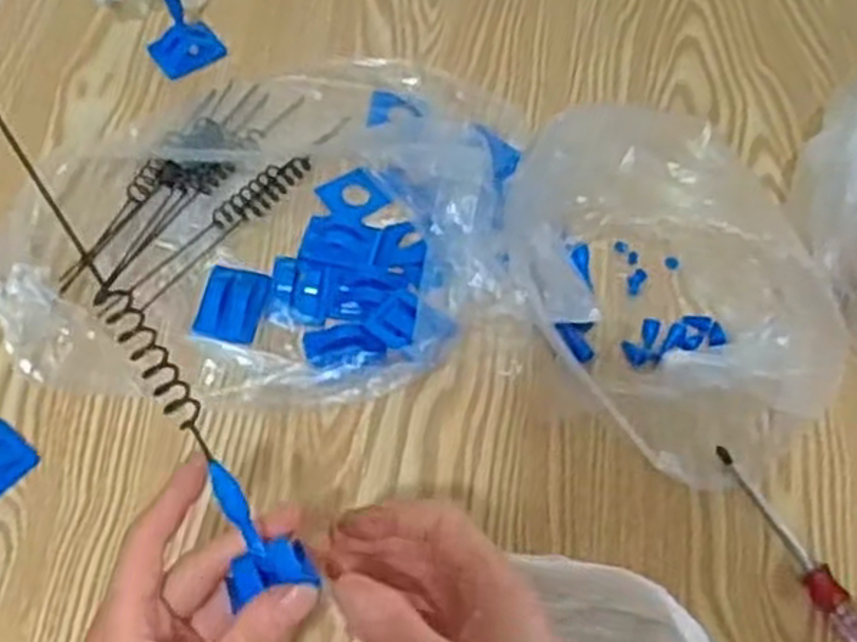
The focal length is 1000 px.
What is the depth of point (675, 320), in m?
0.49
